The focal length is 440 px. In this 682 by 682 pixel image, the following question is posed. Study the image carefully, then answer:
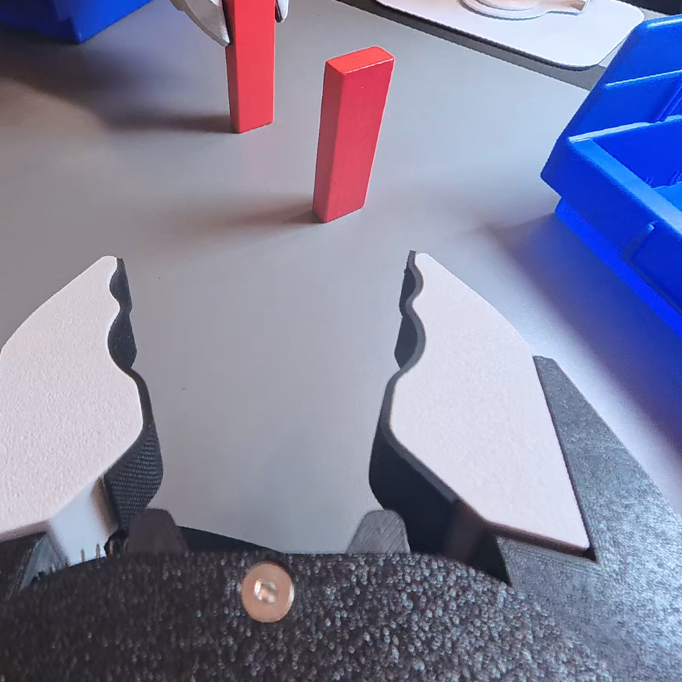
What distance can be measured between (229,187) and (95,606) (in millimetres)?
255

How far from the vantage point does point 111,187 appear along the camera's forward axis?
0.828 feet

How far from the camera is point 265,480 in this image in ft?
0.599

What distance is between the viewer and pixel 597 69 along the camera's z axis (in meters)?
0.385

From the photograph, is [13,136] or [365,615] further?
[13,136]

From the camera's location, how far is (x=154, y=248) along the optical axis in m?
0.233

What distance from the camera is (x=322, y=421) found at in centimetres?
19.8

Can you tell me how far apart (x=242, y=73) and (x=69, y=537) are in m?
0.281

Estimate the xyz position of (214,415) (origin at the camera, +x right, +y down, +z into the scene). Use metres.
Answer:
(-0.057, 0.031, 0.192)

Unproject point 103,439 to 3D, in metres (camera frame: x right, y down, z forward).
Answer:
(-0.039, 0.016, 0.069)

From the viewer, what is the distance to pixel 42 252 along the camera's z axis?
0.726 ft

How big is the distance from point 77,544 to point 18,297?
20.0 cm

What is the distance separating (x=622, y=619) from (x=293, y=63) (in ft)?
1.320

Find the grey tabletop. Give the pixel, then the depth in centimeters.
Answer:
(83, 190), 24.9 centimeters

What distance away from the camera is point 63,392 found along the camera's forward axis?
0.243 feet

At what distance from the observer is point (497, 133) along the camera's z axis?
0.324 meters
